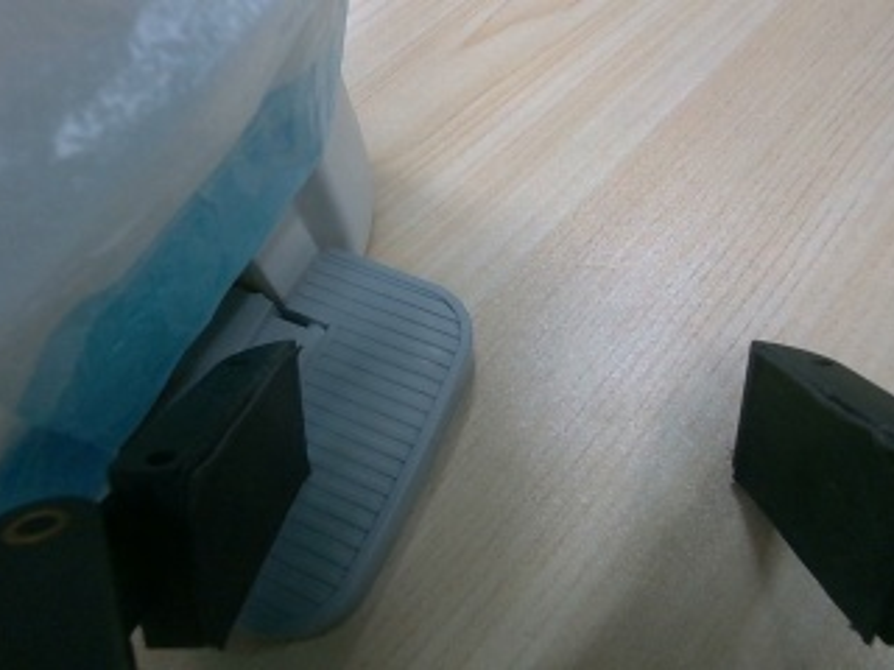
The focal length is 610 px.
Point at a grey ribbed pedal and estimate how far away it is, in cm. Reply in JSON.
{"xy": [386, 355], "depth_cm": 11.5}
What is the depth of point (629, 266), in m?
0.133
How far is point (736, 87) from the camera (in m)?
0.159
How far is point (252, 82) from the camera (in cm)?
5.9
